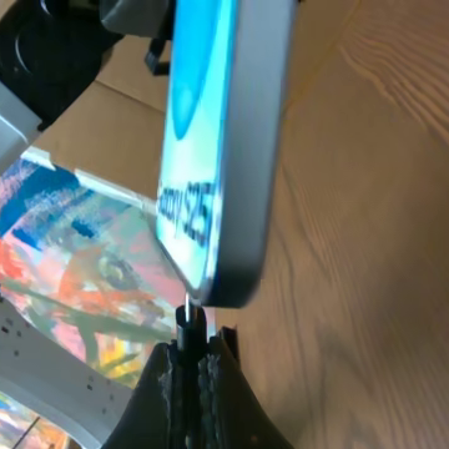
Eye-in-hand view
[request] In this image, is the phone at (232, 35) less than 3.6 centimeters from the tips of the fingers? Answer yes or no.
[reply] no
